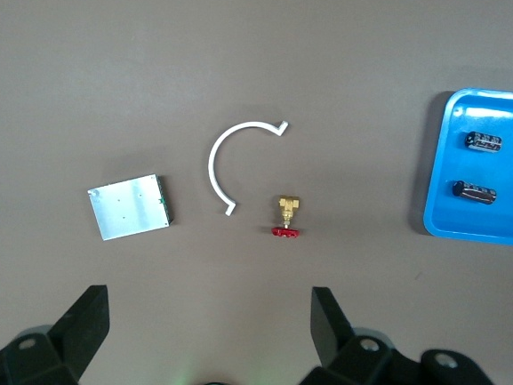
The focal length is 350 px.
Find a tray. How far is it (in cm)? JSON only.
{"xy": [450, 172], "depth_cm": 62.4}
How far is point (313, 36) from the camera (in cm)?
60.3
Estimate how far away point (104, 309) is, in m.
0.148
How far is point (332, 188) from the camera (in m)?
0.641
